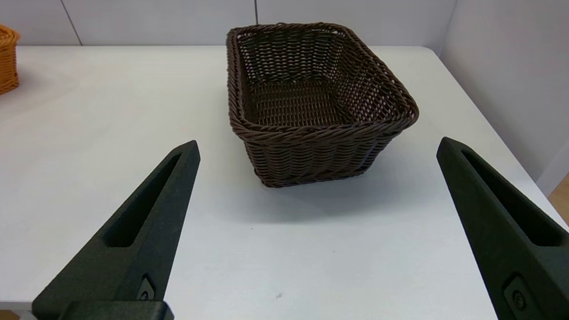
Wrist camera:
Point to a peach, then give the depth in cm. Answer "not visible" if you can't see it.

not visible

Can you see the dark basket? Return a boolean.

True

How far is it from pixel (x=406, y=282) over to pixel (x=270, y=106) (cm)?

Around 31.6 cm, point to point.

